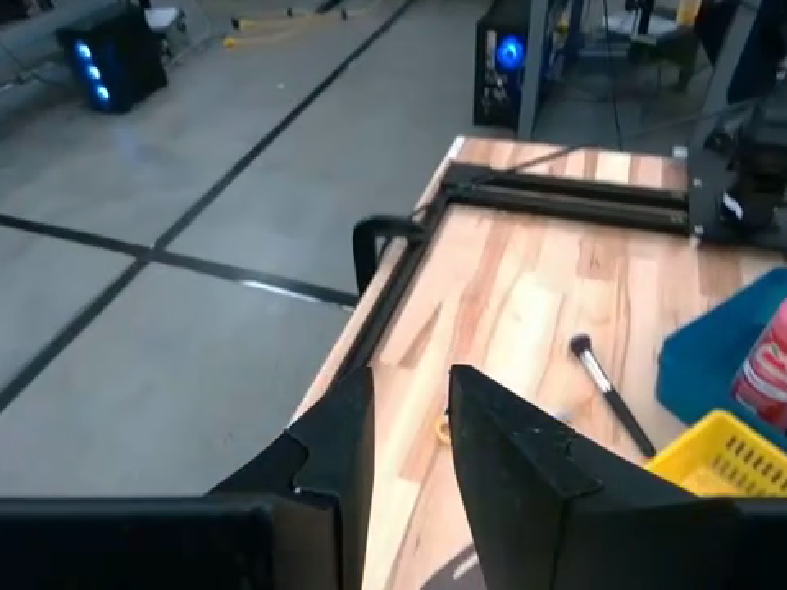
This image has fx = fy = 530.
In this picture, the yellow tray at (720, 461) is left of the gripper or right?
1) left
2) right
2
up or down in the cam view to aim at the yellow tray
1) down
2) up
1
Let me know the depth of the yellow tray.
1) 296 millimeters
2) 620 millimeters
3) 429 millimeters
3
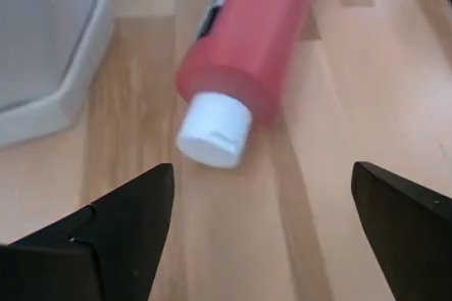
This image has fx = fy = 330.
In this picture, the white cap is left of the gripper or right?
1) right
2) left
2
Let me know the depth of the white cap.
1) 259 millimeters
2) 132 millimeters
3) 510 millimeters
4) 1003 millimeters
2
